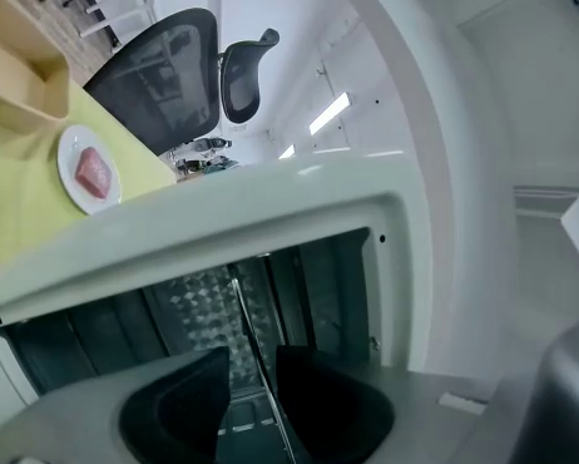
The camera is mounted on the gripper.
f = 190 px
point column 265, row 87 distance from lens: 142.4 inches
small plate (x, y): column 90, row 172
point column 332, row 188 range from camera: 2.7 inches
